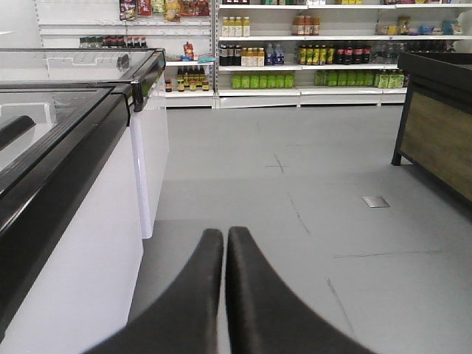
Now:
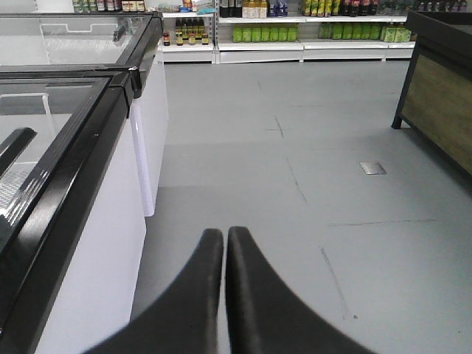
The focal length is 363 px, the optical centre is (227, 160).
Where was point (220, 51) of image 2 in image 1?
[220, 97]
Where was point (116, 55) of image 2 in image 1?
[118, 75]
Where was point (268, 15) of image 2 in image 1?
[265, 64]
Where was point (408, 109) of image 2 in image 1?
[406, 145]
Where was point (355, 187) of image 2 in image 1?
[359, 220]
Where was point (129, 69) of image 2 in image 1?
[131, 82]
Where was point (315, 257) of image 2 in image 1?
[320, 289]
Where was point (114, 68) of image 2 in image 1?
[116, 81]
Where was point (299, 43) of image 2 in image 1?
[295, 89]
